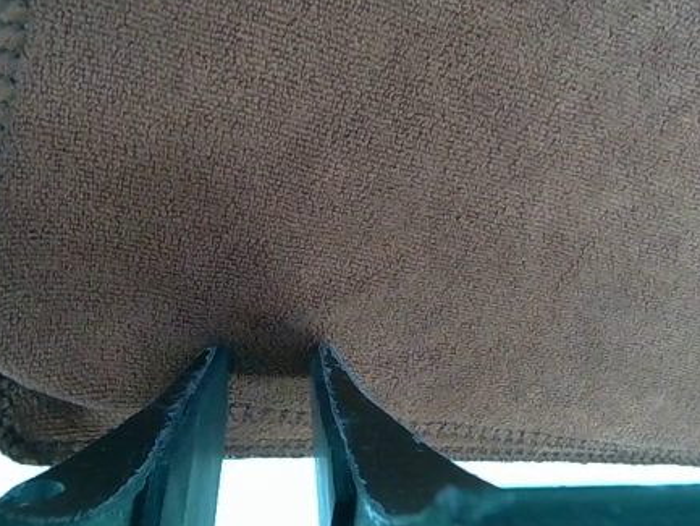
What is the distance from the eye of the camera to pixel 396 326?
0.511 feet

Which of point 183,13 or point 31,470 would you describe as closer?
point 183,13

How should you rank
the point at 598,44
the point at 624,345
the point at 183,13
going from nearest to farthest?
1. the point at 183,13
2. the point at 598,44
3. the point at 624,345

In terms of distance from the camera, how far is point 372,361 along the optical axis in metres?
0.16

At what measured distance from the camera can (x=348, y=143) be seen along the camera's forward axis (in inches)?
5.18

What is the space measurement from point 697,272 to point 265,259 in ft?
0.40

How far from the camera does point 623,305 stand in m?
0.18

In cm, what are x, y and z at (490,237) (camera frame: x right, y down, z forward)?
(3.3, -0.6, 15.3)

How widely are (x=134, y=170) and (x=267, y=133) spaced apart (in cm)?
2.7

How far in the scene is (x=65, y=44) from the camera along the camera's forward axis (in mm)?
106

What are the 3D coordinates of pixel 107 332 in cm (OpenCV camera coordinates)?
(-5.2, 1.5, 13.2)

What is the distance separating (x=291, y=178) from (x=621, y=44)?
0.08m

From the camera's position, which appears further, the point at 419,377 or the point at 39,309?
the point at 419,377

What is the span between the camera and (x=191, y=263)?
13.2 centimetres

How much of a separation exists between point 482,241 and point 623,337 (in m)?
0.06

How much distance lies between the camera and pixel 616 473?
214 millimetres

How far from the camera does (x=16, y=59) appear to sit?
105mm

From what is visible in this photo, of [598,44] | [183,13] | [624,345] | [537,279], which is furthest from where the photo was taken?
[624,345]

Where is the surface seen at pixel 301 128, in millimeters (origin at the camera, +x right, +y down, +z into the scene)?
(-10, -27, 127)

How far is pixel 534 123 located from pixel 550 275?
0.135 ft

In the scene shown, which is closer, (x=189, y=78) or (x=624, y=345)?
(x=189, y=78)

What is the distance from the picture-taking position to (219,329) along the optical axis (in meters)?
0.14
